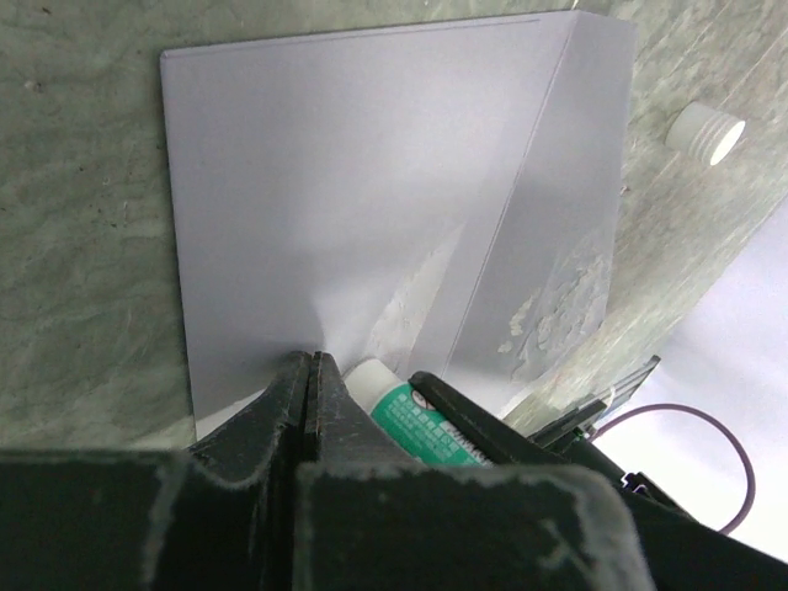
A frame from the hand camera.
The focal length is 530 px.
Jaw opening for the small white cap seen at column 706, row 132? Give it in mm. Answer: 25 mm
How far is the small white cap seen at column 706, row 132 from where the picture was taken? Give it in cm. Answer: 21.5 cm
